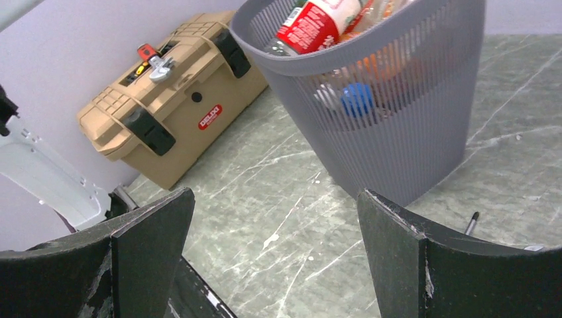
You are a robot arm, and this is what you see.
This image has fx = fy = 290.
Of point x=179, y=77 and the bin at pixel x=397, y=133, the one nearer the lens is the bin at pixel x=397, y=133.
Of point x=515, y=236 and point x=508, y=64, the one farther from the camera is point x=508, y=64.
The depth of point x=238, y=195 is 59.2 centimetres.
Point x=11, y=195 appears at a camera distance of 65.6 centimetres.
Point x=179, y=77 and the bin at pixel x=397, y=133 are 49.0 centimetres apart.
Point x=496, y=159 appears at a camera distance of 41.7 centimetres.
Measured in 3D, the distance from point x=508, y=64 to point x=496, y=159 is 21.8 centimetres.
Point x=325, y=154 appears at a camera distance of 36.9 centimetres.
